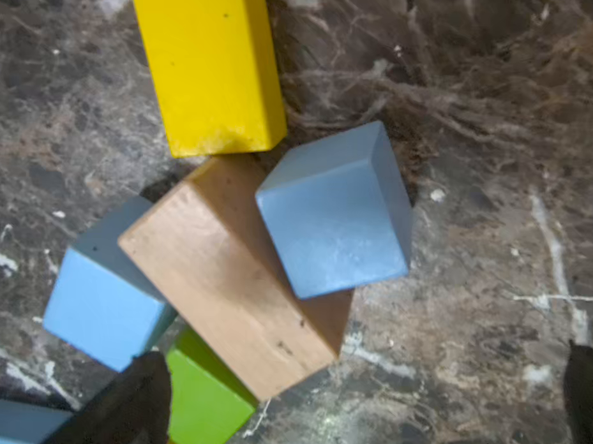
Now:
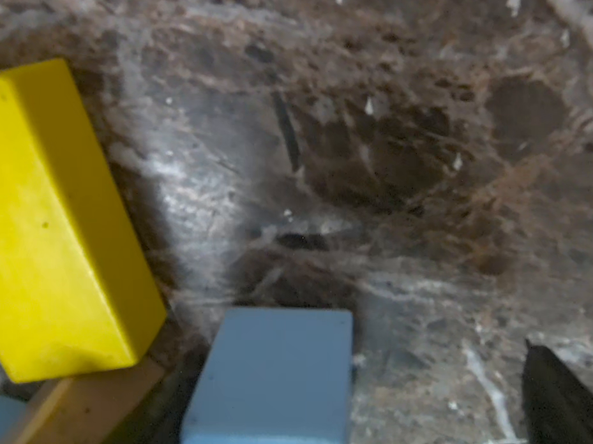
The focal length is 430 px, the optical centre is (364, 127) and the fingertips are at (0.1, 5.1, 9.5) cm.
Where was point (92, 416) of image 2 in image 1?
[232, 185]
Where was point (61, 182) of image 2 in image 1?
out of view
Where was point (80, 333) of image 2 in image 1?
[233, 116]
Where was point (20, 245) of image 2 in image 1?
[203, 32]
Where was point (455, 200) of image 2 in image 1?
[539, 48]
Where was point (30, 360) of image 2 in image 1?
[190, 136]
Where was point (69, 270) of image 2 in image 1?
[236, 59]
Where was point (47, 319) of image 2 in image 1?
[211, 101]
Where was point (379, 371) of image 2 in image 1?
[453, 209]
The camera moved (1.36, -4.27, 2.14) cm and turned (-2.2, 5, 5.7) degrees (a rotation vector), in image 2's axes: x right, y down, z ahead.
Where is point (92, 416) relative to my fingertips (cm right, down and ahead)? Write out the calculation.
Match in image 1: (232, 185)
Lens distortion: small
Corrected for the turn = (232, 185) rotated by (2.2, -5, -5.7) degrees = (196, 185)
Shift in y = 185 − 416 = -231 px
Pixels from centre = 185 − 127 = 58 px
Depth = (focal length × move down − pixels from centre × move ahead) ÷ shift = (430 × (-4.27) − 58 × 2.14) ÷ (-231) = (-1836.1 − 124.12) ÷ (-231) = -1960.22 ÷ (-231) = 8.5 cm
Right of the camera ≈ -5.4 cm
Down from the camera ≈ 5.3 cm
From the fingertips = (right, down, depth) − fingertips = (-5.4, 5.3, 8.5) − (0.1, 5.1, 9.5) = (-5.5, 0.2, -1.0) cm
Is that point where the fingertips would close? no
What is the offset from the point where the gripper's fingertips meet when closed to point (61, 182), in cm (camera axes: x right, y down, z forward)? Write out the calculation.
Match in image 1: out of view, so can't triangulate
Depth ≈ 7.8 cm
Right of the camera = (x − centre x) × depth ÷ focal length = (61 − 364) × 7.8 ÷ 430 = -5.5 cm
Down from the camera = (y − centre y) × depth ÷ focal length = (182 − 127) × 7.8 ÷ 430 = 1.0 cm
From the fingertips = (right, down, depth) − fingertips = (-5.5, 1.0, 7.8) − (0.1, 5.1, 9.5) = (-5.6, -4.1, -1.7) cm
Is that point where the fingertips would close? no
